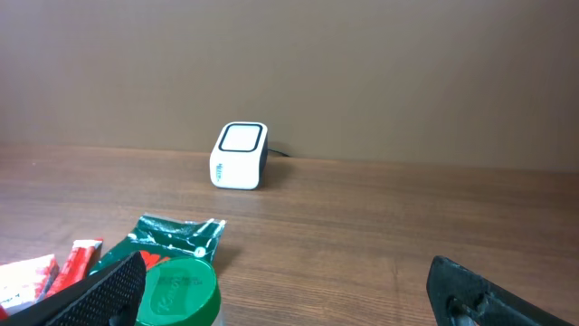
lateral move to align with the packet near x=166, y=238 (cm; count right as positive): -15.8
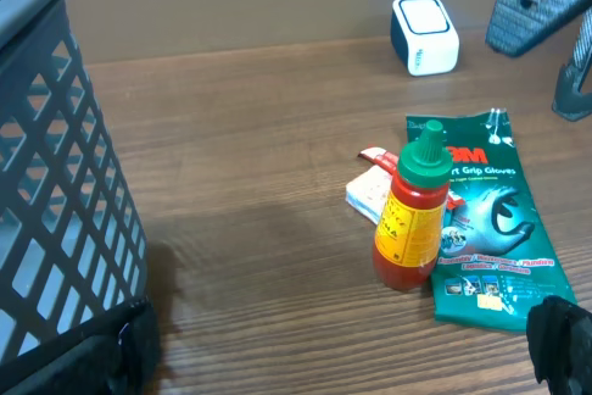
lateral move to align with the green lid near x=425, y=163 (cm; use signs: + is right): +5.5
